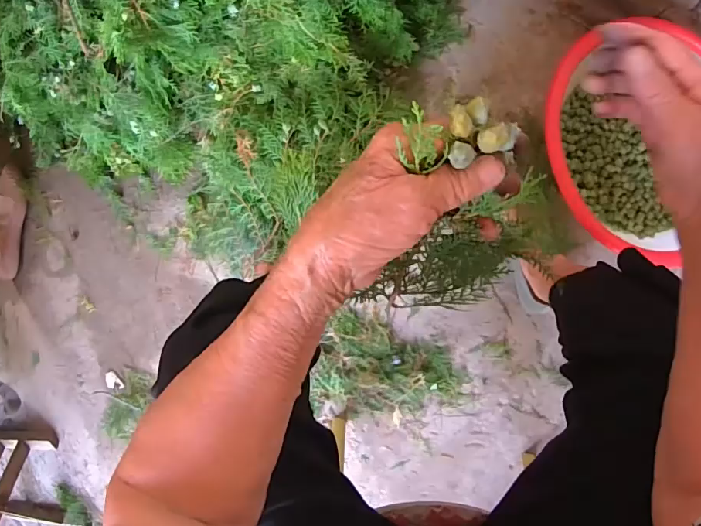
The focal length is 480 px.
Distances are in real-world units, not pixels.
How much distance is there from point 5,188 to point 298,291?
903 millimetres

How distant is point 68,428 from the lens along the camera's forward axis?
0.825 m

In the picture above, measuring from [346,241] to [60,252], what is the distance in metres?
0.825

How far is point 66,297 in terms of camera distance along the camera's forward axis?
0.811 m

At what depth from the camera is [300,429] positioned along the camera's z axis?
0.399 m

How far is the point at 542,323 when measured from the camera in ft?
2.295

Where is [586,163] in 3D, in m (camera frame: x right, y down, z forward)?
(0.350, -0.145, 0.635)

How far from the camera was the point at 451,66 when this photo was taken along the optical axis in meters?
0.694

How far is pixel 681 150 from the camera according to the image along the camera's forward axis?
0.698 ft

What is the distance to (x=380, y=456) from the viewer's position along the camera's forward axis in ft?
2.443

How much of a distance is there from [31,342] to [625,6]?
4.296 feet

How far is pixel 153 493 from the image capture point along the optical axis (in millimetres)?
241

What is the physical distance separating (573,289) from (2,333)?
111.9 centimetres

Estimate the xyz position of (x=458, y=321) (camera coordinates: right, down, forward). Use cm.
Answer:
(16.6, 9.2, 72.4)

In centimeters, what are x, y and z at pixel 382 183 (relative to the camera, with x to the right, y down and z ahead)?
(1.5, -3.8, 22.5)

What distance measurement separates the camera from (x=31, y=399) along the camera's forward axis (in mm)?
846

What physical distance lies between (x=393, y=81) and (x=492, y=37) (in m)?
0.180
